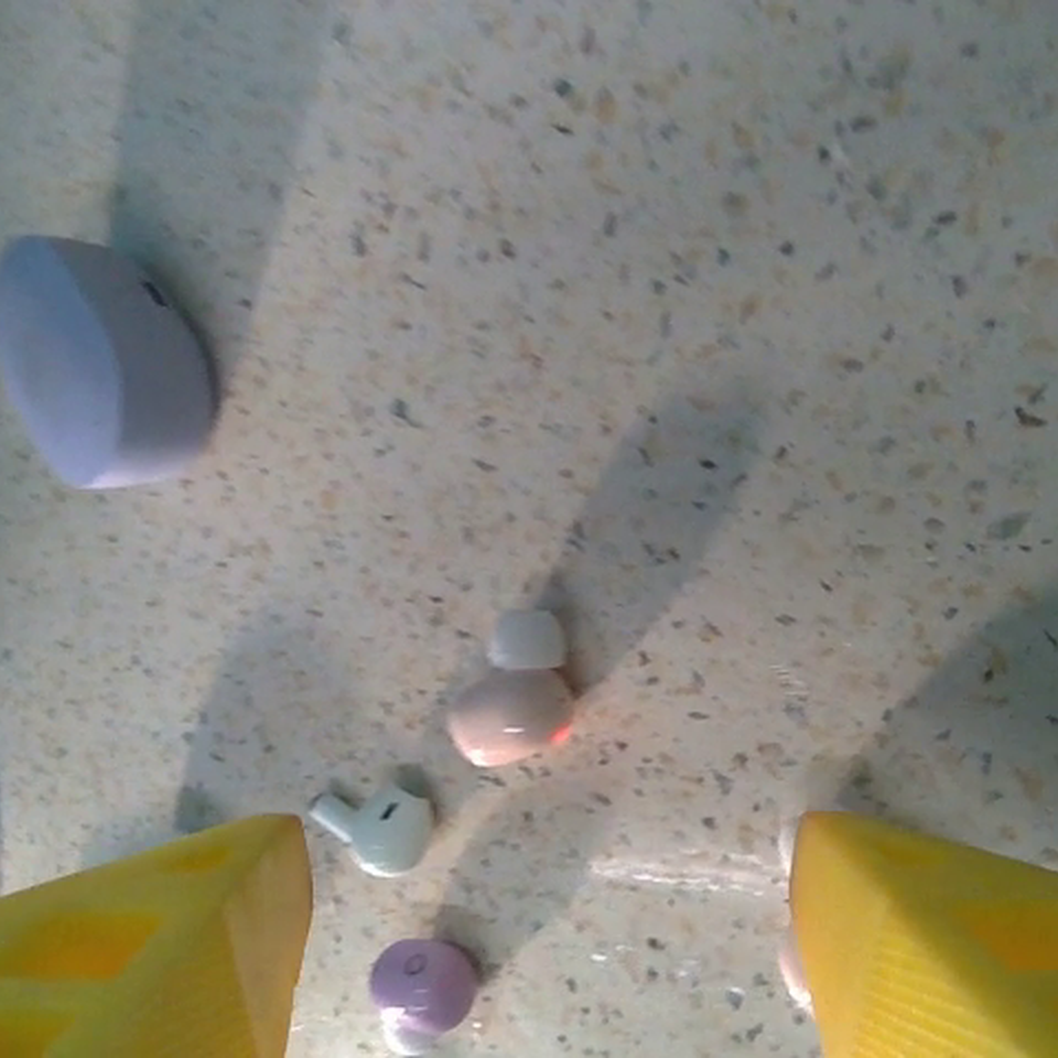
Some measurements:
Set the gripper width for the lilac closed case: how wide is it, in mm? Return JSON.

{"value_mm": 42}

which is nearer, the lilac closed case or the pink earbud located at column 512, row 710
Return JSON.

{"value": "pink earbud"}

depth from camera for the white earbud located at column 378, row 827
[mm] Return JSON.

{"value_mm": 159}

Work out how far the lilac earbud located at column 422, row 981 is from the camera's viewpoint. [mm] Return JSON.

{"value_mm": 156}

